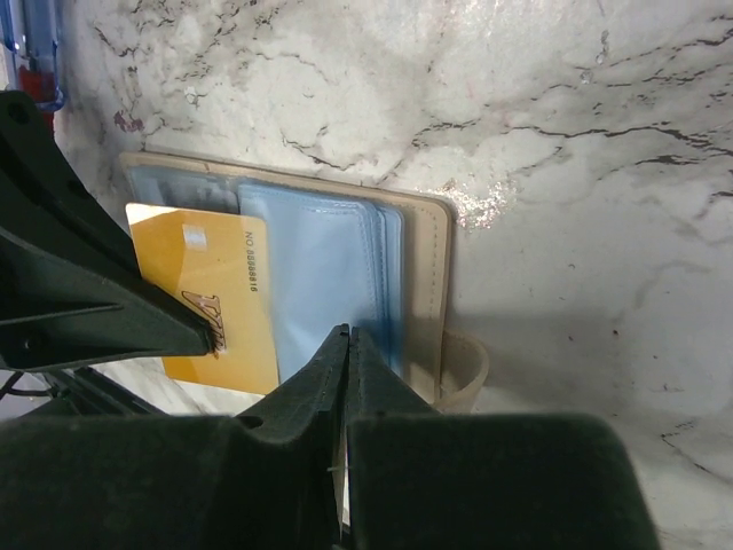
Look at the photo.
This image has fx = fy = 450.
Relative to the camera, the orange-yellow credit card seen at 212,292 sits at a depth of 173 millimeters.
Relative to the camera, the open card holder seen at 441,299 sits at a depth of 133 millimeters.
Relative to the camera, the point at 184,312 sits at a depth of 178 millimeters.
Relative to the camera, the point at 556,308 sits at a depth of 115 millimeters.
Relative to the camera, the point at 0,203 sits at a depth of 151 millimeters.
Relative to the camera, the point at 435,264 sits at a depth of 130 millimeters.
